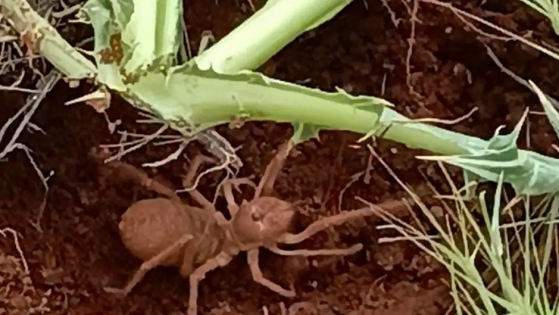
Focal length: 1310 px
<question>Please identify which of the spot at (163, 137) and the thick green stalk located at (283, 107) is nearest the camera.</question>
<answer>thick green stalk located at (283, 107)</answer>
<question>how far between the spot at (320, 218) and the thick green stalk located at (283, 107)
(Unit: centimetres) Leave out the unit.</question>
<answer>9.2</answer>
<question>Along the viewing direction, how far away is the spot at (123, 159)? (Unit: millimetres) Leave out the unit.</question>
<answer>419</answer>
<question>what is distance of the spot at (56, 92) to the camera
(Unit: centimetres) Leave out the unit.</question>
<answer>41.6</answer>
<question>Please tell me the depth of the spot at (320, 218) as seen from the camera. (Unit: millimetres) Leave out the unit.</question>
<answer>415</answer>
